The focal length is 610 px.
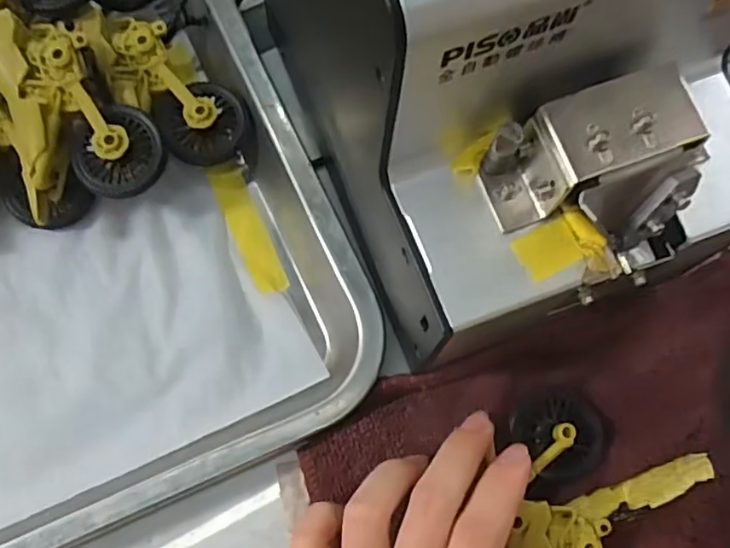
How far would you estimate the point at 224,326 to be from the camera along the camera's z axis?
26.4cm

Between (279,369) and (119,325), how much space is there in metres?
0.074

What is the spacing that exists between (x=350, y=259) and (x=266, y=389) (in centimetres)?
6.5

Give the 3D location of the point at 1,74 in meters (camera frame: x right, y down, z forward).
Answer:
(-0.149, -0.079, 0.262)

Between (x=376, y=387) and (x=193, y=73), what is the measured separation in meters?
0.174

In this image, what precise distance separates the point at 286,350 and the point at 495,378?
8.9 cm

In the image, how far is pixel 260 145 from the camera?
0.938 ft

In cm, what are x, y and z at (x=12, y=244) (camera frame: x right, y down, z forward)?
(-15.4, -1.1, 26.8)

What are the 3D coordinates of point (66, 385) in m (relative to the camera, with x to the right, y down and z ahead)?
(-0.126, 0.048, 0.250)

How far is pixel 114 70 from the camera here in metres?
0.279

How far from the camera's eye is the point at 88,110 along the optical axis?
255 mm

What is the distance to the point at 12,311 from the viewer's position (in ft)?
0.850

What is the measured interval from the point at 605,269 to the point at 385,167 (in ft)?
0.250

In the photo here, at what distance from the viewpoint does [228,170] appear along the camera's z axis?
0.287m

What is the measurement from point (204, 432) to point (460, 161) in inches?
5.75

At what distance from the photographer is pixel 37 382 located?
24.8 centimetres

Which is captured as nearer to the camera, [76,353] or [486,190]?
[486,190]

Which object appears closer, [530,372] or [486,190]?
[486,190]

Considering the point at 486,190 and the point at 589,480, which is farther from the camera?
the point at 589,480

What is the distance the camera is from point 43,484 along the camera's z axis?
0.764 feet

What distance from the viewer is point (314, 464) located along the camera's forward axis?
235mm
